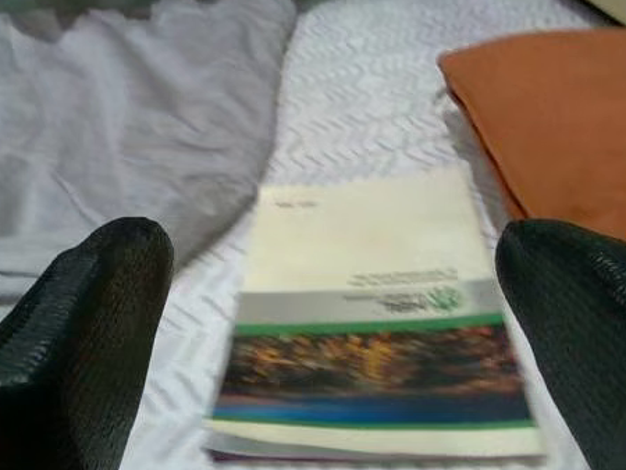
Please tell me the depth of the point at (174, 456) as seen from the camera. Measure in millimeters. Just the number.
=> 372
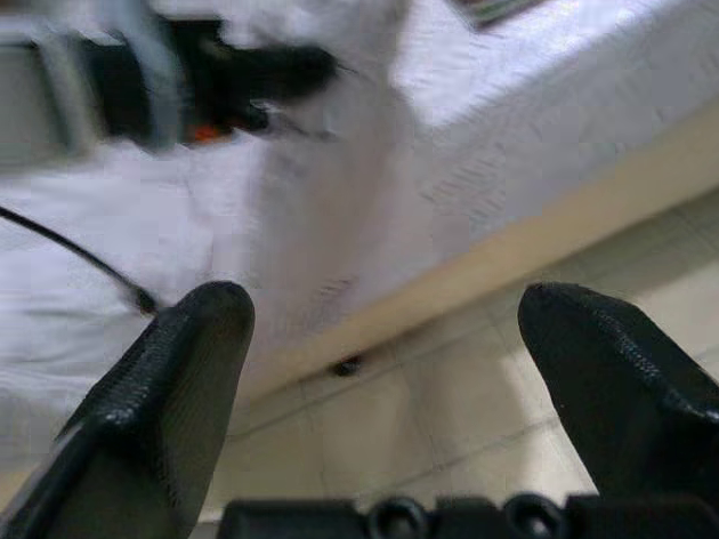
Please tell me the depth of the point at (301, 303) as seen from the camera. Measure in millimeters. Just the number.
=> 603
